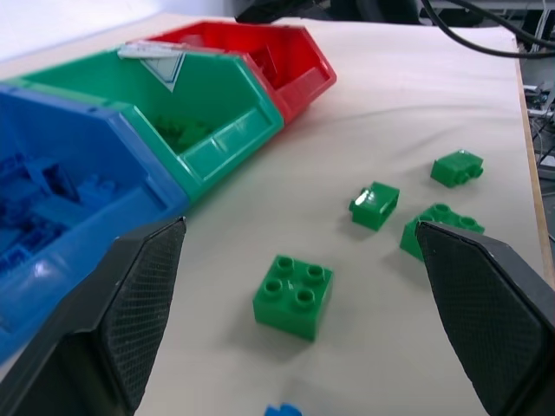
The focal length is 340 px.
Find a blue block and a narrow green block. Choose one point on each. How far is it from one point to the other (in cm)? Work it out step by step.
Blue block: at (135, 199), depth ≈ 18.4 cm
Narrow green block: at (373, 207), depth ≈ 21.9 cm
Gap in the image plane ≈ 13.8 cm
Depth gap = 21.9 − 18.4 = 3.5 cm
Straight-line distance = √(gap in the image plane² + depth gap²) = √(13.8² + 3.5²) = 14.2 cm
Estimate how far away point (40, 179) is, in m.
0.244
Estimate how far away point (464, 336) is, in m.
0.078
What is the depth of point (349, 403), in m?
0.139
